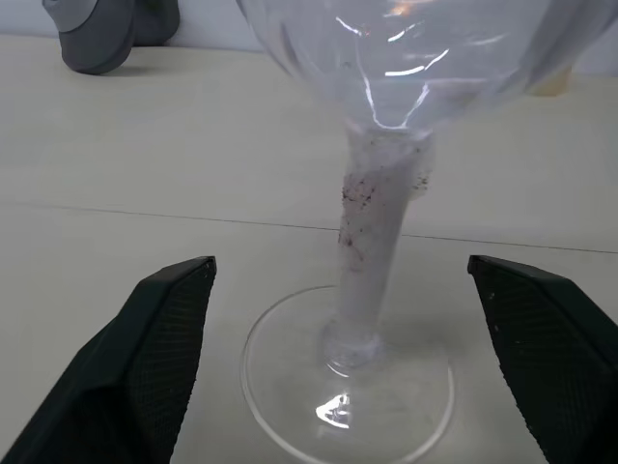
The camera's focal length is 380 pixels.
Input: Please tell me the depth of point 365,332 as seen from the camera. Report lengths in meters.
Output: 0.127 meters
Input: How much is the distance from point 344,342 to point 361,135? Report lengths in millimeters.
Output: 84 millimeters
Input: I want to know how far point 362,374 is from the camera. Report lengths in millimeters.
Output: 132 millimeters
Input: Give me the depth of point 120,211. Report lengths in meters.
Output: 0.207 meters
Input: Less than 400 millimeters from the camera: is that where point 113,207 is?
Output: Yes
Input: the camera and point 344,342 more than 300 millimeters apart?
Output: No
